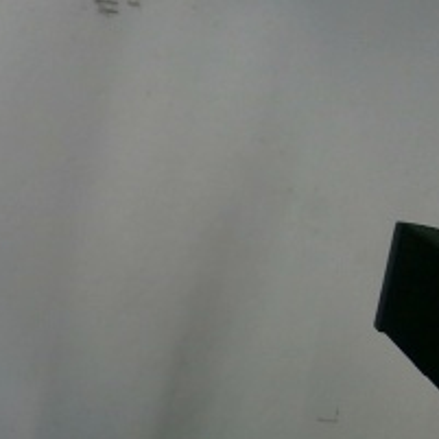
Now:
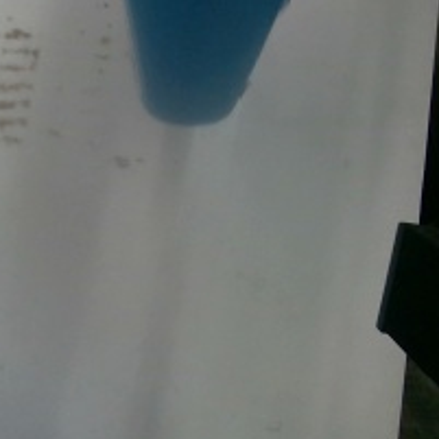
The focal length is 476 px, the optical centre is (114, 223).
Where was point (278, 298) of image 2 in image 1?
[344, 225]
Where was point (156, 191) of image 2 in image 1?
[160, 54]
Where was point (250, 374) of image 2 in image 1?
[296, 338]
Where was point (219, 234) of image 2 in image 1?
[258, 126]
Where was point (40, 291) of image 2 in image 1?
out of view
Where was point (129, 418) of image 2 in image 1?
[115, 403]
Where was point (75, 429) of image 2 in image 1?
[32, 419]
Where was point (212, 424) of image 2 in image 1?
[238, 411]
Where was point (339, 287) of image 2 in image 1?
[436, 209]
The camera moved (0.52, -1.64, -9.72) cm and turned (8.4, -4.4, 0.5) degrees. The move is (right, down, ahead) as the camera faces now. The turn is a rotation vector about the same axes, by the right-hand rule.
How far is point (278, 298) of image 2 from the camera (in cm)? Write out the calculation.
In image 1: (344, 225)
Lens distortion: small
Without the rotation = (344, 225) rotated by (-8.4, 4.4, -0.5) degrees = (394, 295)
Parallax in x = 394 − 278 = 116 px
Pixels from centre = 394 − 114 = 280 px
Depth = (focal length × move right − pixels from centre × move ahead) ÷ parallax = (476 × 0.52 − 280 × (-9.72)) ÷ 116 = (247.52 − (-2721.6)) ÷ 116 = 2969.12 ÷ 116 = 25.6 cm
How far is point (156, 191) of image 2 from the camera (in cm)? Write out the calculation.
In image 1: (160, 54)
Lens distortion: small
Without the rotation = (160, 54) rotated by (-8.4, 4.4, -0.5) degrees = (194, 127)
Parallax in y = 127 − 191 = -64 px
Pixels from centre = 127 − 223 = -96 px
Depth = (focal length × move down − pixels from centre × move ahead) ÷ parallax = (476 × (-1.64) − (-96) × (-9.72)) ÷ (-64) = (-780.64 − 933.12) ÷ (-64) = -1713.76 ÷ (-64) = 26.8 cm
